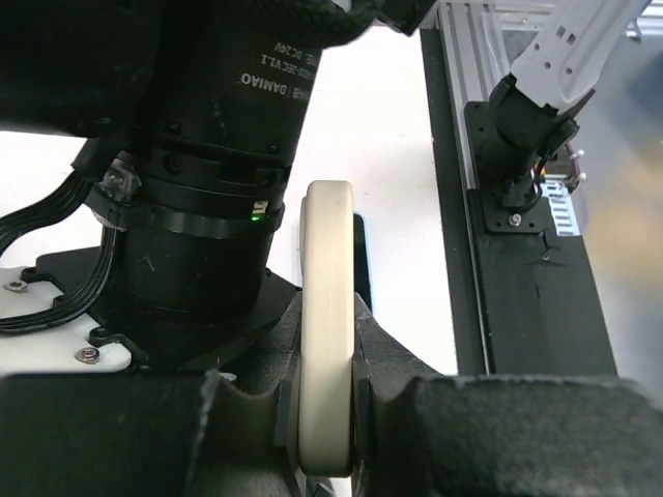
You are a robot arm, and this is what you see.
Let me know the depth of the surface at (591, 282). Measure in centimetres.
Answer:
45.7 cm
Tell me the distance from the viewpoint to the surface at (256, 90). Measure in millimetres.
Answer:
110 mm
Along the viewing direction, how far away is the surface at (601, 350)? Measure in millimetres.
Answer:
426 mm
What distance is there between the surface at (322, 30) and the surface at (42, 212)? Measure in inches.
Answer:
3.7 in
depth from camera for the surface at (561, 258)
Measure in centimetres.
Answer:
46.7 cm
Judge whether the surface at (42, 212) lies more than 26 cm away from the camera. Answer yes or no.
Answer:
no
